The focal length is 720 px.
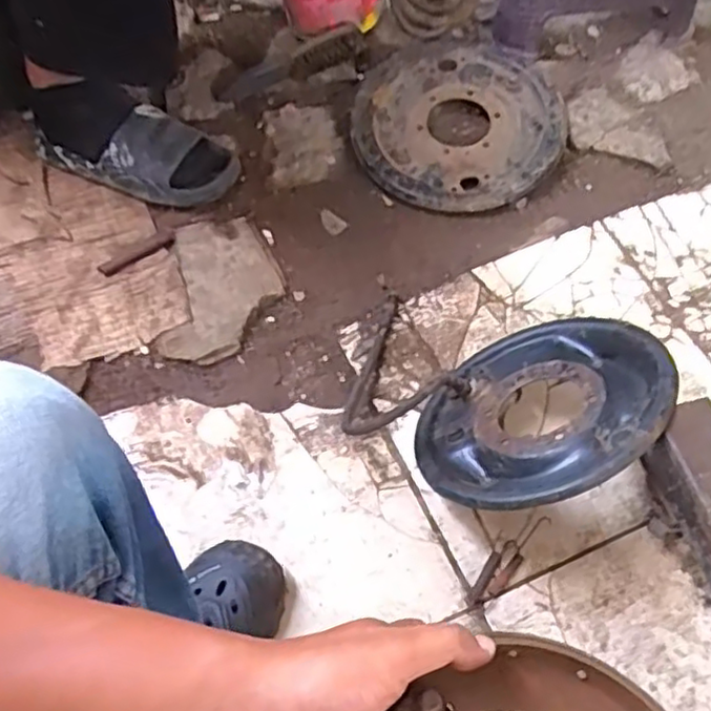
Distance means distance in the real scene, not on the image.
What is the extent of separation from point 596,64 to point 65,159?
0.797m

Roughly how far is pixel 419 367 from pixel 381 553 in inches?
9.81

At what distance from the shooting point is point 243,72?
46.53 inches

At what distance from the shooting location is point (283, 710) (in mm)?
299

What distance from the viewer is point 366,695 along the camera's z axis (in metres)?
0.304

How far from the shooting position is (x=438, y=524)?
77.9cm

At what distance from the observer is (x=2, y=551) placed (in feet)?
1.126

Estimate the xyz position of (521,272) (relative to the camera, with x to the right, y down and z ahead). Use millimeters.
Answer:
(221, -106, 964)

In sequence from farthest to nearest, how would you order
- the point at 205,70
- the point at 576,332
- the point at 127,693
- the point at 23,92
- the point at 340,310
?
the point at 205,70
the point at 23,92
the point at 340,310
the point at 576,332
the point at 127,693

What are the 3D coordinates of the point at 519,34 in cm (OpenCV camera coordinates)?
(25.4, -48.2, 116.8)

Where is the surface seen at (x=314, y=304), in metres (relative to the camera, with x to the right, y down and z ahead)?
(-0.051, -0.063, 0.974)

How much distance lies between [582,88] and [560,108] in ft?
0.287

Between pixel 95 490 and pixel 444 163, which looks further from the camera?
pixel 444 163

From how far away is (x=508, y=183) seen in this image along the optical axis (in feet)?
3.310

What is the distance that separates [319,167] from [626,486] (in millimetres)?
624

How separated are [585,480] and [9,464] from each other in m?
0.464

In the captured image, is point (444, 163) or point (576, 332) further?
point (444, 163)

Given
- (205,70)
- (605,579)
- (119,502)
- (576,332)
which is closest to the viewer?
(119,502)

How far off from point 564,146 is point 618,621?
665 millimetres

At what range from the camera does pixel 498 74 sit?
3.673 feet

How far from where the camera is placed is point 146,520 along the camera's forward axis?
499 mm

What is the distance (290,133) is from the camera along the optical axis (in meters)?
1.138

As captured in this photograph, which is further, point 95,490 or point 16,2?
point 16,2
